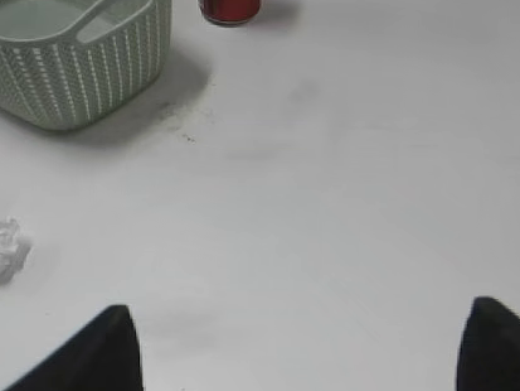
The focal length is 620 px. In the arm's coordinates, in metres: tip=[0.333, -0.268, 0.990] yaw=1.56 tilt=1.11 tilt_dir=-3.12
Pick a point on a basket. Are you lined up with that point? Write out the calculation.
Basket: pixel (82, 63)
Spot straight below the gripper: below the picture
Offset right in the picture ≈ -0.141 m
Offset up in the picture ≈ 0.267 m
Picture right, in the arm's axes = (cos(yaw), sin(yaw)) = (cos(1.56), sin(1.56)) = (0.011, 1.000)
Picture up, in the arm's axes = (-sin(yaw), cos(yaw)) = (-1.000, 0.011)
Move = offset right × picture right + offset up × picture up = -0.141 × (0.011, 1.000) + 0.267 × (-1.000, 0.011) = (-0.269, -0.138) m
Goal = tip + move = (0.333, -0.268) + (-0.269, -0.138) = (0.064, -0.406) m
Distance to move = √((-0.269)² + (-0.138)²) = 0.302 m
Lined up (within 0.02 m)? 0.302 ≥ 0.02, so no
